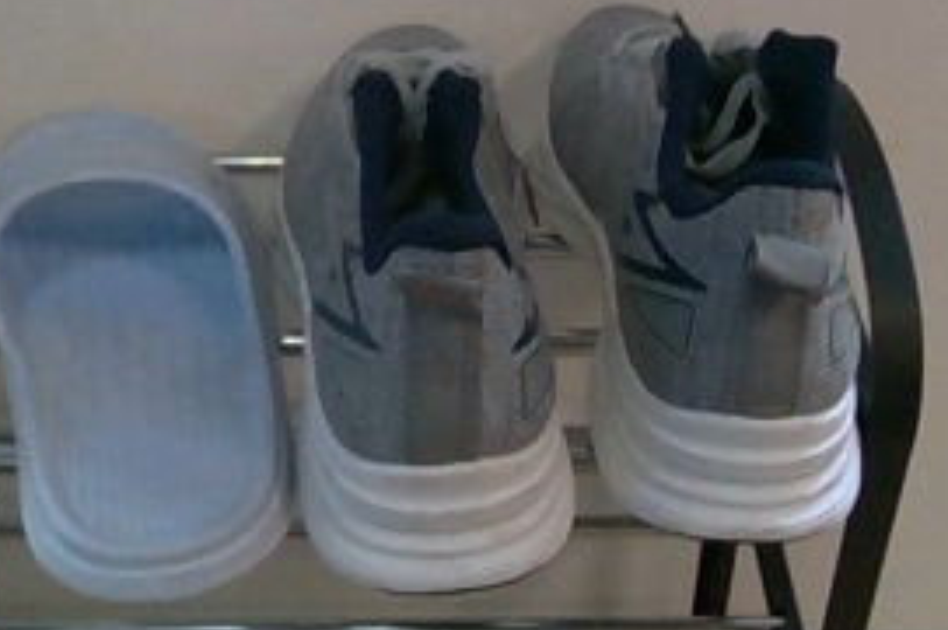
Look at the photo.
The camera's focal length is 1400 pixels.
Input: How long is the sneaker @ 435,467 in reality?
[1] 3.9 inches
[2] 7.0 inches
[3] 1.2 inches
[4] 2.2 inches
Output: 2
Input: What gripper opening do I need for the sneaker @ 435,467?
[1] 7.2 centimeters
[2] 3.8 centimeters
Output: 1
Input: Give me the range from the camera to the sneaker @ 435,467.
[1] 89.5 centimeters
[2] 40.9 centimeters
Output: 2
